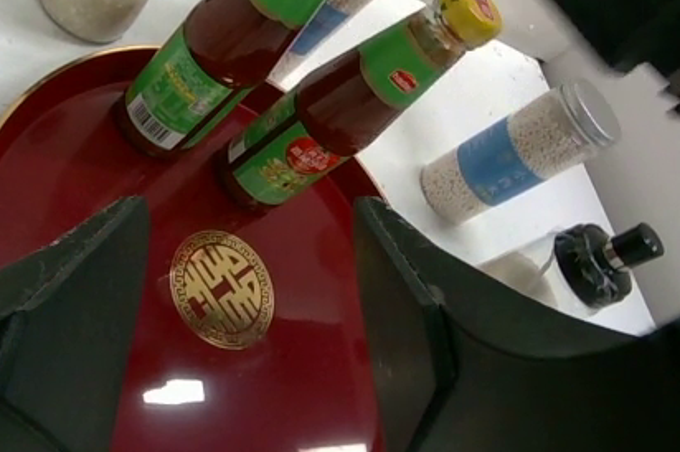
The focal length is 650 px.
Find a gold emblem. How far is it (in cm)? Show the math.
Location: (220, 279)
Opposite edges: (221, 233), (221, 347)
Size in pixels = 347 - 233 = 114 px
True size ≈ 6.7 cm
Depth = focal length * true size / size in pixels = 650 * 6.7 / 114 = 38.2 cm
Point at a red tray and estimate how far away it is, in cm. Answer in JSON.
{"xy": [250, 426], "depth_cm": 33.5}
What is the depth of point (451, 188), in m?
0.530
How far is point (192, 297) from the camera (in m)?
0.352
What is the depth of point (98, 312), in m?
0.111
